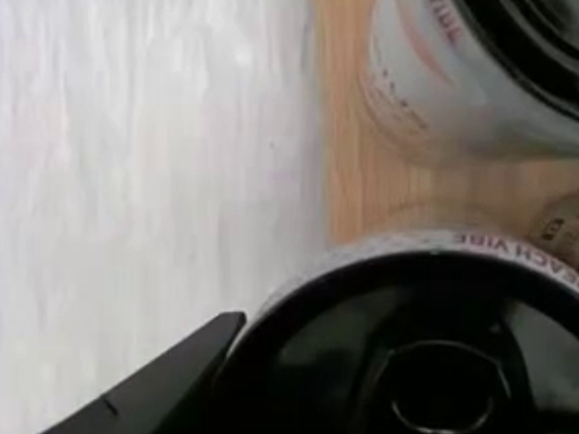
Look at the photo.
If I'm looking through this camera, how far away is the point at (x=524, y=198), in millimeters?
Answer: 222
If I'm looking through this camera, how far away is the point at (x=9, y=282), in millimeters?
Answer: 278
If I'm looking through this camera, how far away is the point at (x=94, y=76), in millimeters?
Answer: 273
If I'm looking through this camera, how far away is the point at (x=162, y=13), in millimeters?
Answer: 271
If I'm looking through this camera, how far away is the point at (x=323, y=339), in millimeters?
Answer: 75
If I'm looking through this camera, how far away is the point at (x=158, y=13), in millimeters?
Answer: 271
